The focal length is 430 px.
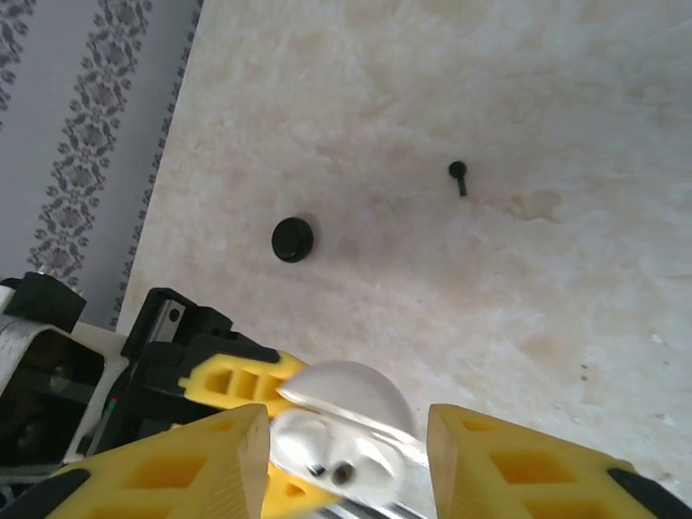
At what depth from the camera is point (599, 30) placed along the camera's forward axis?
1.123ft

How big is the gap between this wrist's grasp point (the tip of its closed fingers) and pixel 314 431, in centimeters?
4.9

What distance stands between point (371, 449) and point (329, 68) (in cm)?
44.6

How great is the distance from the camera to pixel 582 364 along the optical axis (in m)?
0.317

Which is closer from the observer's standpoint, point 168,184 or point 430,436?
point 430,436

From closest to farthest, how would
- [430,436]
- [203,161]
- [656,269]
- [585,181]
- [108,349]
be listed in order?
[430,436], [108,349], [656,269], [585,181], [203,161]

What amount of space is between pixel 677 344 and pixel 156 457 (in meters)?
0.341

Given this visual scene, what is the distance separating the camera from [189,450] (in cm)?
7.1

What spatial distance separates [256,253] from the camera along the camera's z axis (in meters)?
0.498

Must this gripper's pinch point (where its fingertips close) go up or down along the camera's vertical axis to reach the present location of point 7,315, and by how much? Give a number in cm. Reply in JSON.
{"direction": "up", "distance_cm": 1.8}

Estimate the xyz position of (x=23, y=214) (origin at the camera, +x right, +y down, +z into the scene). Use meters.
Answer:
(-0.421, -0.064, 0.549)

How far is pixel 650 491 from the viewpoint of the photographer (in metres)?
0.058

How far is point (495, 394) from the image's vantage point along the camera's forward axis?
1.131 feet

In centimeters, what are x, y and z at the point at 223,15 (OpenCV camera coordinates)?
(-17.3, -34.9, 59.3)

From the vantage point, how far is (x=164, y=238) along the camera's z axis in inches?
23.15

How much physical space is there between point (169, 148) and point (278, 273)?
28.6cm

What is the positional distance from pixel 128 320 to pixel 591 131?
0.605 meters

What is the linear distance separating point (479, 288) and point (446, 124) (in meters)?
0.157

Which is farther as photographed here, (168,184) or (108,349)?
(168,184)

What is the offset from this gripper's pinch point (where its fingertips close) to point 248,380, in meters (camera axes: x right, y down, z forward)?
(-0.039, 0.010, 0.073)

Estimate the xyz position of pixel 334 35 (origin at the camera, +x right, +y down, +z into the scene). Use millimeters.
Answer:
(-13, -262, 484)

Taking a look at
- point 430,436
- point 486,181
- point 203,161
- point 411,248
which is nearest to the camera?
point 430,436

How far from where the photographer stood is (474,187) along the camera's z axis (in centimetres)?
37.8

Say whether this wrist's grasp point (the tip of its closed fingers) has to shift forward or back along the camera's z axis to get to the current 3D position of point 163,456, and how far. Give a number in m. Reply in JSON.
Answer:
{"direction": "back", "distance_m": 0.023}

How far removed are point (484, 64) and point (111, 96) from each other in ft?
1.699

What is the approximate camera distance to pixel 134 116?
0.640 m

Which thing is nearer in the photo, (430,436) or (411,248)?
(430,436)
